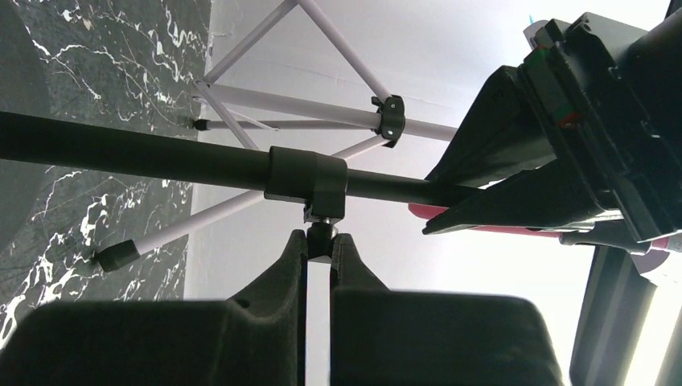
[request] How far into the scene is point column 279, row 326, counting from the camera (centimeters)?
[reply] 5.3 cm.
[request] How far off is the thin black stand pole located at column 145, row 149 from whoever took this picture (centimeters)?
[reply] 11.3 cm.
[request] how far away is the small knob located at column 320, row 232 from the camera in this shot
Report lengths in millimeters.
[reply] 136 mm.
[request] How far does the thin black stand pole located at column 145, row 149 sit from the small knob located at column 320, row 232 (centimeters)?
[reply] 6.7 cm.
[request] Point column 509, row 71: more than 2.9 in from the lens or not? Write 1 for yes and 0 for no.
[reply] 1
